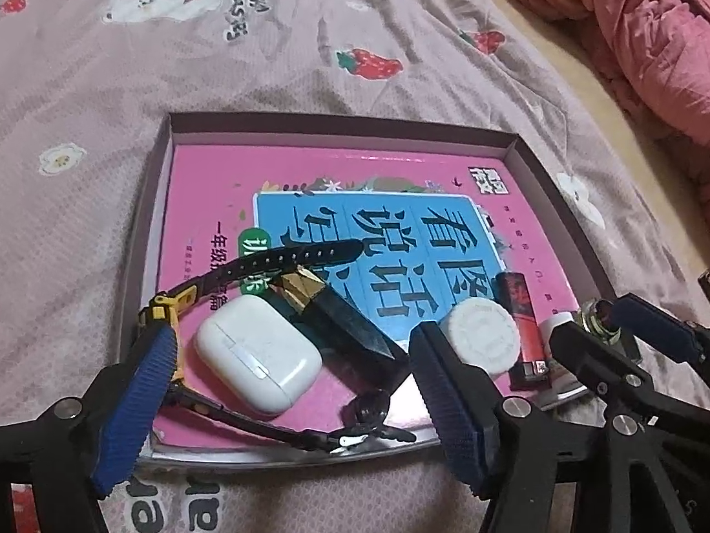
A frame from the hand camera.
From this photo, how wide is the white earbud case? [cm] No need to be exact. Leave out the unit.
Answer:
6
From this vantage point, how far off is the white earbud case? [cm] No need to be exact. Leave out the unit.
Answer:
17
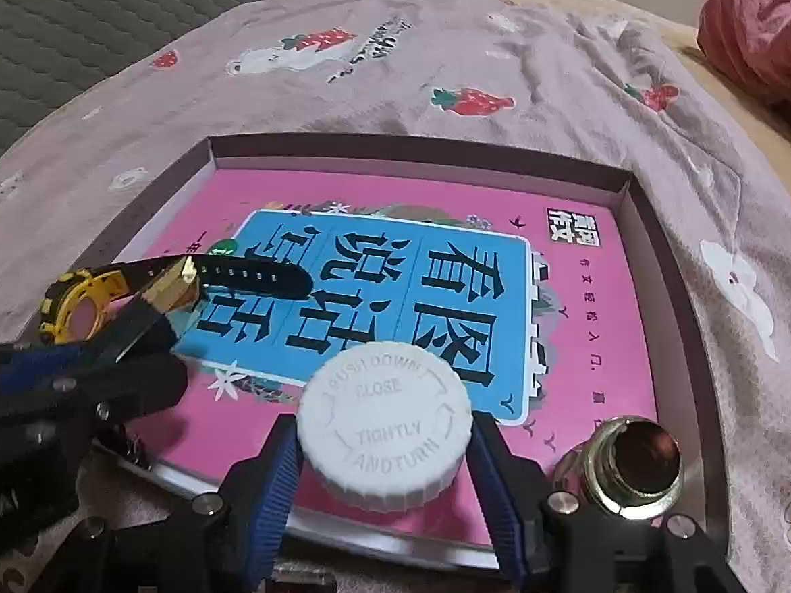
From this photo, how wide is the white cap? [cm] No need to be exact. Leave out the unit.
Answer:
5
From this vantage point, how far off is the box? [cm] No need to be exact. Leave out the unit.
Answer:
24
